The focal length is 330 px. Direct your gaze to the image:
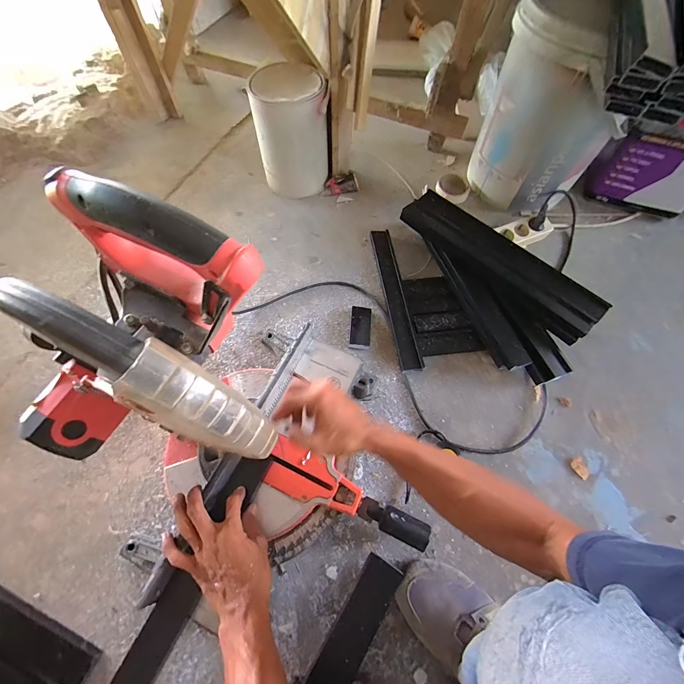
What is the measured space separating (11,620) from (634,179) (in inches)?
57.64

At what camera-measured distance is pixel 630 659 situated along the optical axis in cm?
15.0

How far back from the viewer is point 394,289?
730 millimetres

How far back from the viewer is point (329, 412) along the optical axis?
15.68 inches

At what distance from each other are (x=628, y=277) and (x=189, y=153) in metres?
1.15

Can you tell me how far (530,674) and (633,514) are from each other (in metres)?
0.57

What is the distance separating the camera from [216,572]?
15.08 inches

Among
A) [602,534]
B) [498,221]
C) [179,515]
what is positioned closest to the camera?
[602,534]

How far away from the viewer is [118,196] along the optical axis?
235 millimetres

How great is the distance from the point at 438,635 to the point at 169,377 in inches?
19.46

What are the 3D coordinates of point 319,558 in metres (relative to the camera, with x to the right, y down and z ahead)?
(-0.036, 0.344, 0.518)

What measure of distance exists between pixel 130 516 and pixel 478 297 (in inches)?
29.73

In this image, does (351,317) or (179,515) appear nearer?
(179,515)

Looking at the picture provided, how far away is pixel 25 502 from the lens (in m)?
0.55

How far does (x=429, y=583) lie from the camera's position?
0.46 meters

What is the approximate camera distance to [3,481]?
562mm

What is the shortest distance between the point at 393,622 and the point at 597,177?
3.560 ft

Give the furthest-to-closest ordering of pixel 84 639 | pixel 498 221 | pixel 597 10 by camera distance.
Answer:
pixel 498 221
pixel 597 10
pixel 84 639

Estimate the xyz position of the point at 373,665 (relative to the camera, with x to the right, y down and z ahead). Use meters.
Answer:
(0.045, 0.461, 0.464)

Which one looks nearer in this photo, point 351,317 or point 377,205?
point 351,317

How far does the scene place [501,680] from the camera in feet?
0.57

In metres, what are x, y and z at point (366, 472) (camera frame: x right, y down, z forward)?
(0.044, 0.230, 0.576)

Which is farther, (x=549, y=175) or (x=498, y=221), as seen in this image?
(x=498, y=221)
